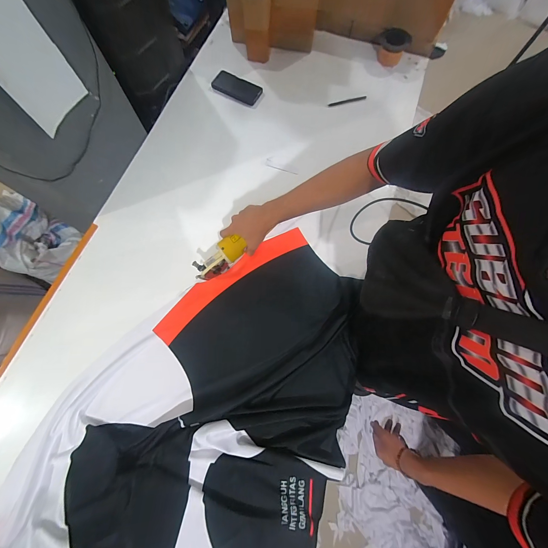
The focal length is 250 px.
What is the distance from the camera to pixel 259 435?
0.551m

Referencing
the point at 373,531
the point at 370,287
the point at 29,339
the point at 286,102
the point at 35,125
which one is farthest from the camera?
the point at 373,531

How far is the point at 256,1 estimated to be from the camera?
2.419ft

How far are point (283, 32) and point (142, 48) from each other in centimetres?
47.5

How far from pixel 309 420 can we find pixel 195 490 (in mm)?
276

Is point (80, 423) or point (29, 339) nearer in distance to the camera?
point (80, 423)

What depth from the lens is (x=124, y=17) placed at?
2.118 ft

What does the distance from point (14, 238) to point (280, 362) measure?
1383mm

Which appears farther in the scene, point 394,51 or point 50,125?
point 394,51

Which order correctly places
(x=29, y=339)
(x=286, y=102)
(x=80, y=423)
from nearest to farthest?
(x=80, y=423), (x=29, y=339), (x=286, y=102)

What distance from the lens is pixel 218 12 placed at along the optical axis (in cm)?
104.1

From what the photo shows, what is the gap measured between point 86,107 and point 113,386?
653 mm

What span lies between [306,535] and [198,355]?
1.401 feet

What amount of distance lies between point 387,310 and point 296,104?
0.808 meters

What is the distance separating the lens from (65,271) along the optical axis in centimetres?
66.8

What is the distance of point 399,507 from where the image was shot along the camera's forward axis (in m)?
1.184

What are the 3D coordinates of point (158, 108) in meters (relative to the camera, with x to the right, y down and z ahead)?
(-0.398, -0.572, 0.857)

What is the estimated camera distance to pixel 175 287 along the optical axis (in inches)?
25.75

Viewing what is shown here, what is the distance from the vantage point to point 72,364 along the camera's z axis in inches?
22.81

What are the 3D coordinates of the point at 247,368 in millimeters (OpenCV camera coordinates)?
(-65, 231, 606)

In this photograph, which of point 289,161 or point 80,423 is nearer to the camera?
point 80,423

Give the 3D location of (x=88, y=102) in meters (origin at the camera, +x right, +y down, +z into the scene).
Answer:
(-0.436, -0.403, 0.584)

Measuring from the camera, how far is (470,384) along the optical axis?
0.246 m
